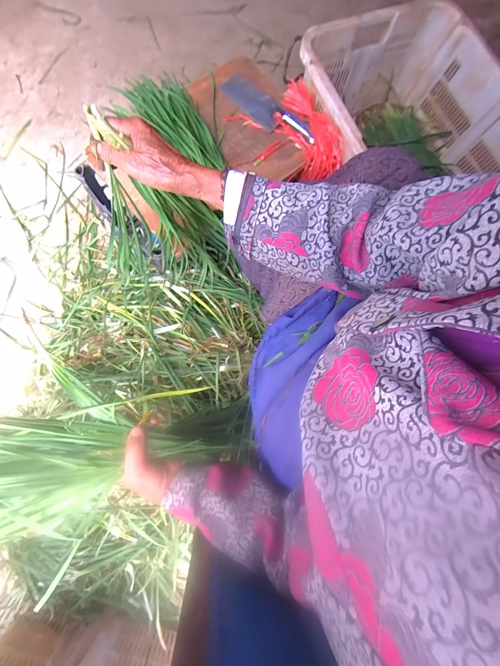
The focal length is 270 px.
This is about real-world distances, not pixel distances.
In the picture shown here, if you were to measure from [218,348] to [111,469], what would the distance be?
32.1 cm

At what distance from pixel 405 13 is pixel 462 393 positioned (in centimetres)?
106.5

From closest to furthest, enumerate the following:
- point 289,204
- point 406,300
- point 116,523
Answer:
point 406,300, point 289,204, point 116,523

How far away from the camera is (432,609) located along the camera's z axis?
133 millimetres

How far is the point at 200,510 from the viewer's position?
0.369 meters

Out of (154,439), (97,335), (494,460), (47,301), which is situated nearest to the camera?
(494,460)

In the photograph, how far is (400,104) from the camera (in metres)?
0.927

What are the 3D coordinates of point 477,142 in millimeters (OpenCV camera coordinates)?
(655, -550, 790)

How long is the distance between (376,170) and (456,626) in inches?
19.08

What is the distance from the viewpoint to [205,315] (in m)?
0.668

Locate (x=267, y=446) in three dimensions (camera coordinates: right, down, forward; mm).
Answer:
(25, 162, 391)

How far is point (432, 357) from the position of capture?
0.585 ft

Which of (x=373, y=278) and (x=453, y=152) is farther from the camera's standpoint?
(x=453, y=152)

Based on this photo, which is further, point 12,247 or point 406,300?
point 12,247

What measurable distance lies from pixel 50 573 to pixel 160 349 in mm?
528

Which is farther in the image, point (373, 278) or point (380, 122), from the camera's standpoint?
point (380, 122)

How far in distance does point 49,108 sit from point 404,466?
4.970 ft

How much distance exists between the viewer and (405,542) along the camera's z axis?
0.158 m

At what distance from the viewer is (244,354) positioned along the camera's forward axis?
0.623 meters

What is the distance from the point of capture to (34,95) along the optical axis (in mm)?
1028

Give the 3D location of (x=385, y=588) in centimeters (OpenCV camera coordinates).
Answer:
(7.7, 14.6, 15.6)

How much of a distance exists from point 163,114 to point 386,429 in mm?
805

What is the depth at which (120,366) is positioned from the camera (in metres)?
0.648
